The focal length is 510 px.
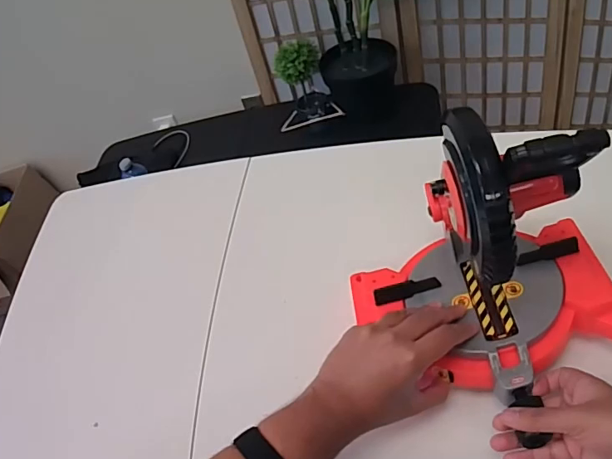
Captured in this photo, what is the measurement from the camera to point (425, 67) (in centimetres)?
126.0

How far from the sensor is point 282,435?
0.363m

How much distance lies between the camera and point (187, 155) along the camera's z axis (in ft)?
4.349

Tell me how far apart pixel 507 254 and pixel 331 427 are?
185mm

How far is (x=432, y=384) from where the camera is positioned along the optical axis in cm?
42.3

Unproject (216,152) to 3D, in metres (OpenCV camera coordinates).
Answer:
(-0.238, -0.199, 1.309)

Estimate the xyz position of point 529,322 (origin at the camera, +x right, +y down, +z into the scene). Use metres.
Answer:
(0.194, 0.081, 0.410)

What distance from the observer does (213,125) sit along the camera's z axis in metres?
1.412

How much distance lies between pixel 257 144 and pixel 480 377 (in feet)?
3.210

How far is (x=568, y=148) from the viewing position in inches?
11.97

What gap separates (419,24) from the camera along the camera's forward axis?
3.854 feet

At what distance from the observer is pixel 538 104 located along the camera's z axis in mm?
1258

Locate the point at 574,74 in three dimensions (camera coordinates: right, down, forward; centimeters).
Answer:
(68.1, -43.1, 116.8)

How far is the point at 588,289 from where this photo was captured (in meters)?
0.416
